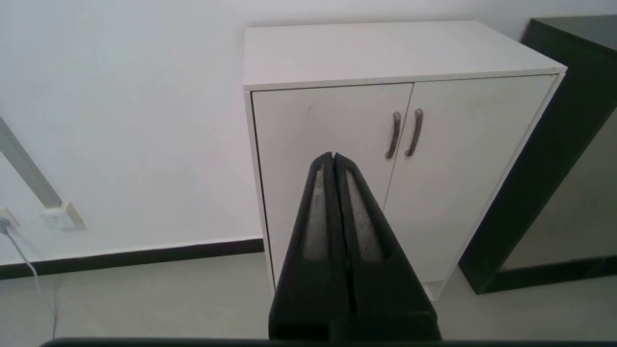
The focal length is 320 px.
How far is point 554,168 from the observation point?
0.708 m

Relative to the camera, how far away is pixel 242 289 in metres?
1.072

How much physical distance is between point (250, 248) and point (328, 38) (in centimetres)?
79.8

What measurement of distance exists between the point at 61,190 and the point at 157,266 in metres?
0.404

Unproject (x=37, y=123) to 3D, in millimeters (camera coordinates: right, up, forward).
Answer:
(-638, 127, 740)

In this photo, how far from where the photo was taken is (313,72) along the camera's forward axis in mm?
472

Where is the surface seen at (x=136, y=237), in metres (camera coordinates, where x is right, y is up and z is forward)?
(-0.567, -0.199, 1.043)

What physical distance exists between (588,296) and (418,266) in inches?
29.45

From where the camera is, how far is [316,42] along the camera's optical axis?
0.576 m

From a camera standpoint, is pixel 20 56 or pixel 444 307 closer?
pixel 20 56

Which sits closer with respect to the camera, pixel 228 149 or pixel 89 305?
pixel 228 149

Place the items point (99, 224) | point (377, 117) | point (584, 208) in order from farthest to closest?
point (99, 224)
point (584, 208)
point (377, 117)

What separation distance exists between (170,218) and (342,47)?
2.507ft

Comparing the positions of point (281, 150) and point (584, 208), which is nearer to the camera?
point (281, 150)

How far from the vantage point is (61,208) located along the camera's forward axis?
0.899 m

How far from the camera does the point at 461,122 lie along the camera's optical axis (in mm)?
554

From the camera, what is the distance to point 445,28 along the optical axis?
2.165 feet

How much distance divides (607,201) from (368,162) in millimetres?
725

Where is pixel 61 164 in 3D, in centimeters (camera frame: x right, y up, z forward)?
(-64.3, 3.5, 81.9)

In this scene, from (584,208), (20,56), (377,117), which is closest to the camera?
(377,117)

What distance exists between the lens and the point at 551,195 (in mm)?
730

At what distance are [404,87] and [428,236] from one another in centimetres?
44.0

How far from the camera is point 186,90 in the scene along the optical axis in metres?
0.737
